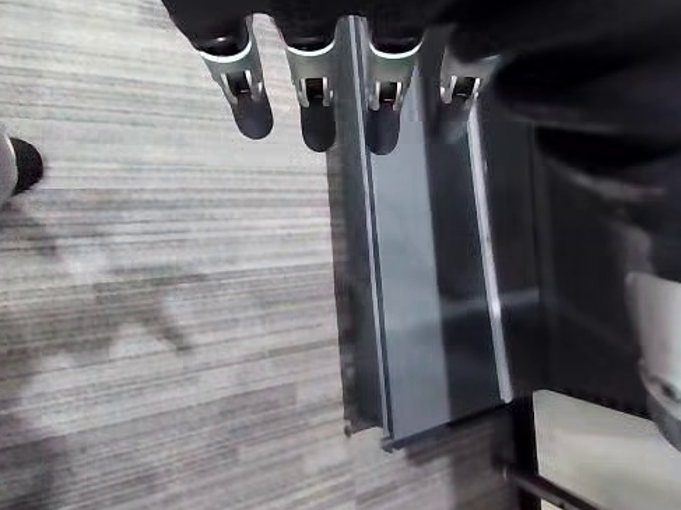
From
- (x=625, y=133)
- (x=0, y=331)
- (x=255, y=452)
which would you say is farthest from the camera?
(x=255, y=452)

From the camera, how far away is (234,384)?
0.609 m

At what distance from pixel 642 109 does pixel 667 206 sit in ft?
0.059

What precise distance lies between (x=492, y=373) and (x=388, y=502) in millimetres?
281

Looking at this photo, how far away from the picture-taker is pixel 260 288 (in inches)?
24.78

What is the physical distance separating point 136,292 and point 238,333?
0.461ft

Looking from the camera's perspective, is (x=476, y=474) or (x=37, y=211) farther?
(x=476, y=474)

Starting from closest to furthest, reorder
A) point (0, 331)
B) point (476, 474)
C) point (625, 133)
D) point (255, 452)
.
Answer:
point (625, 133), point (0, 331), point (255, 452), point (476, 474)

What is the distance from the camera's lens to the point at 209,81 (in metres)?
0.612

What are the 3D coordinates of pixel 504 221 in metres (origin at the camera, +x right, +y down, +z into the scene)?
(0.258, -0.053, 0.657)

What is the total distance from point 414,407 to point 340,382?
0.493 feet

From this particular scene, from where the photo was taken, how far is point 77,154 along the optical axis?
54.6cm

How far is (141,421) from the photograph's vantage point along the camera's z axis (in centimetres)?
56.1

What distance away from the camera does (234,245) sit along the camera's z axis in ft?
2.024

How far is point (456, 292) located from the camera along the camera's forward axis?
0.607 meters

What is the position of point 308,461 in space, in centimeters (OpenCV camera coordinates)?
(-4.6, 30.7, 64.7)

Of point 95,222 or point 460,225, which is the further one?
point 460,225

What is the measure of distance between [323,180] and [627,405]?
0.544 m

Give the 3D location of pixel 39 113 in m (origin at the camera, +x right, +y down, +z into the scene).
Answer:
(-0.355, -0.168, 0.531)

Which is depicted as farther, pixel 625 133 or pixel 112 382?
pixel 112 382

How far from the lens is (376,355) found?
549mm

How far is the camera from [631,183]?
0.213 ft

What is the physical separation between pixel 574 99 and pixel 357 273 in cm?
56.5
